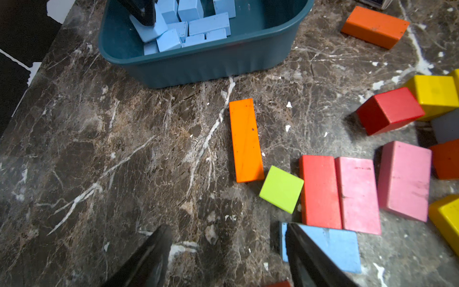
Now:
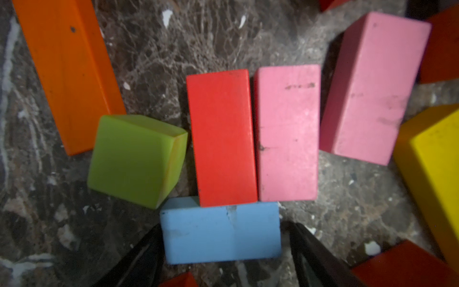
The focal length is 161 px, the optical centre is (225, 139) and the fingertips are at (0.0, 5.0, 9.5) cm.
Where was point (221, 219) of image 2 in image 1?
[320, 236]
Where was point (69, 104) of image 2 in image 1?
[244, 158]
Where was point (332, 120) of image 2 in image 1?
[384, 189]
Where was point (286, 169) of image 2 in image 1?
[359, 212]
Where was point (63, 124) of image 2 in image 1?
[239, 166]
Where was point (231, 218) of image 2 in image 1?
[325, 236]
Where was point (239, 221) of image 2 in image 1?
[331, 240]
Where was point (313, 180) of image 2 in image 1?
[377, 222]
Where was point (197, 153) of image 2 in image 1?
[306, 193]
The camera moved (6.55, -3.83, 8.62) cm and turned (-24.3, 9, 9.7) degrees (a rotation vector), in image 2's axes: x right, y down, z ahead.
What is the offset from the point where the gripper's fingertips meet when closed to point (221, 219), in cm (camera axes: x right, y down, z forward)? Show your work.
In image 1: (320, 236)
Lens distortion: small
With the camera's turn undone = (320, 236) rotated by (24.3, -9, -9.7) degrees = (287, 143)
Disparity in y = 143 - 219 = -76 px
Pixels from centre = 143 - 139 = 4 px
Depth = (focal length × move down - pixels from centre × move ahead) / disparity = (161 × (-3.83) - 4 × 8.62) / (-76) = (-616.63 - 34.48) / (-76) = -651.11 / (-76) = 8.6 cm
Right of the camera ≈ -0.2 cm
Down from the camera ≈ 4.0 cm
From the fingertips = (right, down, depth) - fingertips = (-0.2, 4.0, 8.6) - (0.0, 5.0, 9.5) = (-0.2, -1.0, -0.9) cm
Is that point where the fingertips would close? maybe
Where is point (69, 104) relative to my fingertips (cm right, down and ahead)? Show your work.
In image 1: (244, 158)
Lens distortion: small
With the camera's turn undone = (244, 158) rotated by (24.3, -9, -9.7) degrees = (216, 87)
Disparity in x = 216 - 69 = 147 px
Pixels from centre = 216 - 225 = -9 px
Depth = (focal length × move right - pixels from centre × move ahead) / disparity = (161 × 6.55 - (-9) × 8.62) / 147 = (1054.55 - (-77.58)) / 147 = 1132.13 / 147 = 7.7 cm
Right of the camera ≈ -7.5 cm
Down from the camera ≈ -1.5 cm
From the fingertips = (right, down, depth) - fingertips = (-7.5, -1.5, 7.7) - (0.0, 5.0, 9.5) = (-7.5, -6.5, -1.8) cm
Is that point where the fingertips would close? no
